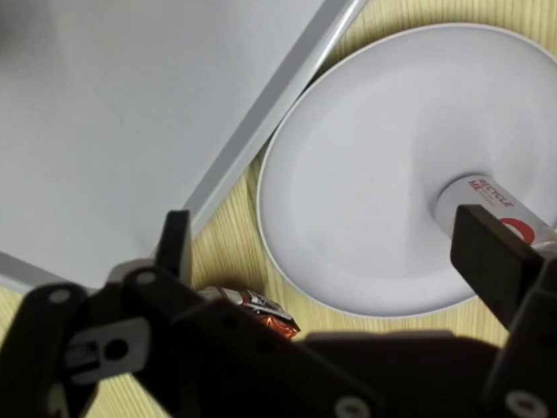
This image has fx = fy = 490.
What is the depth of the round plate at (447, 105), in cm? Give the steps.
True span ~ 26.1 cm
Edge pixels: (287, 278), (552, 56)
Span in the image = sqrt((552 - 287)**2 + (278 - 56)**2) = 346 px
Distance from the camera = focal length * true span / span in the image = 490 * 26.1 / 346 = 37.0 cm
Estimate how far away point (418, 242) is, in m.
0.428
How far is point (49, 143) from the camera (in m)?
0.364
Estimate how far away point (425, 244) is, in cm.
43.0
